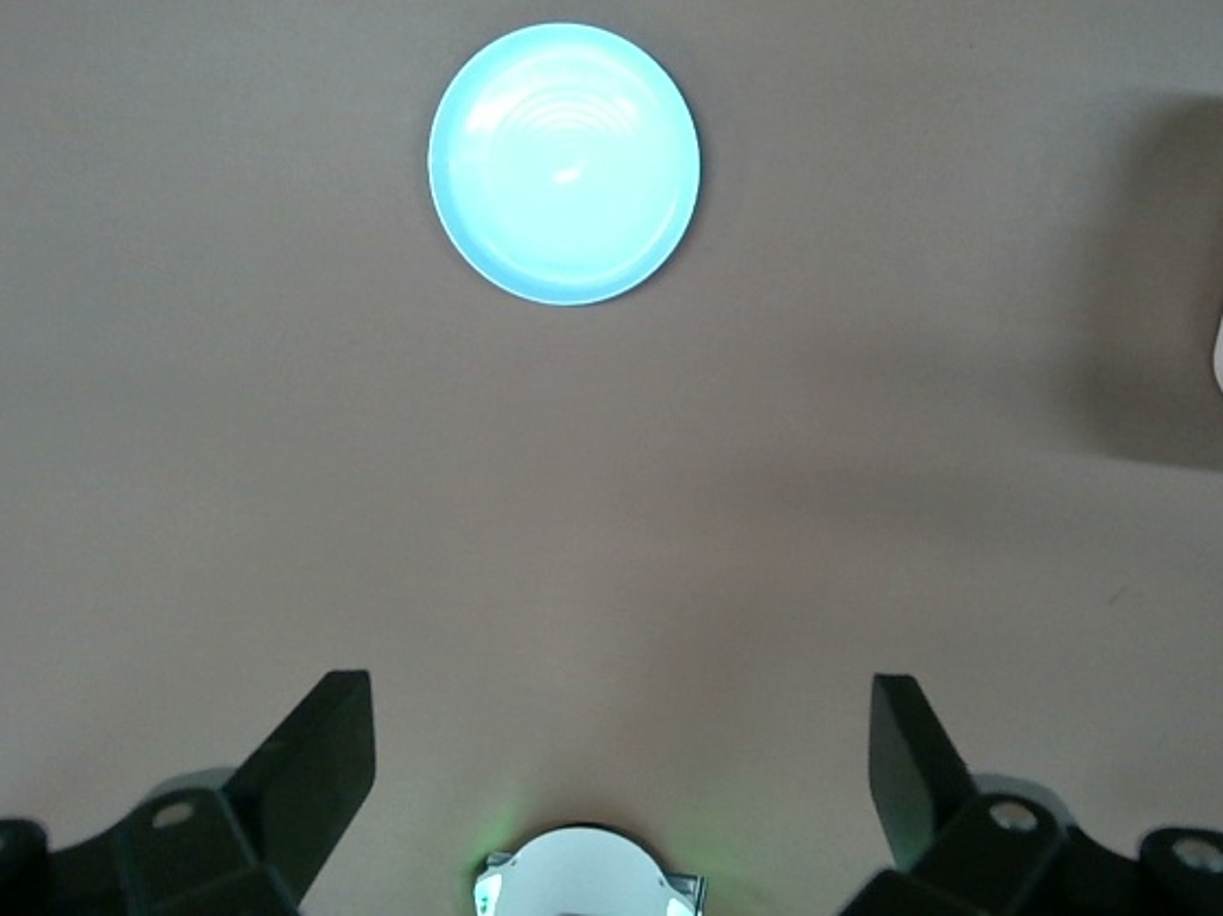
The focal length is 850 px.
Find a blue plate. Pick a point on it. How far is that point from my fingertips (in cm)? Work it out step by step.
Where the fingertips would meet: pixel (621, 721), depth ≈ 16.4 cm
Blue plate: pixel (563, 140), depth ≈ 57.8 cm
Ahead = object depth - fingertip depth = 57.8 - 16.4 = 41.4 cm
Right of the fingertips ≈ -6.5 cm
Down from the fingertips ≈ -24.1 cm
Distance = sqrt(ahead^2 + right^2 + down^2) = sqrt(41.4^2 + (-6.5)^2 + (-24.1)^2) = 48.3 cm
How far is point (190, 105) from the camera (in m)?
0.590
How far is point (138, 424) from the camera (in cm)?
64.5
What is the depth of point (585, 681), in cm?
68.0
